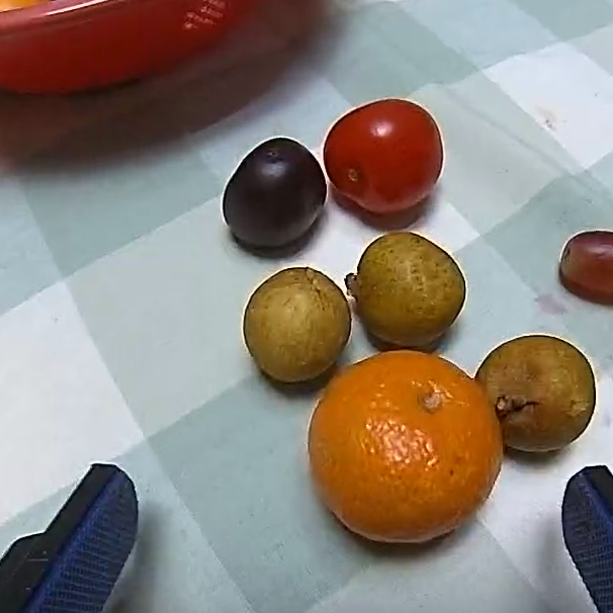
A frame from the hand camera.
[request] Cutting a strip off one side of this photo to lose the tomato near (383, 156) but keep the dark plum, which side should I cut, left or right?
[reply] right
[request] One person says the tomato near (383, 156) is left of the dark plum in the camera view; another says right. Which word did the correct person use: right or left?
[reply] right
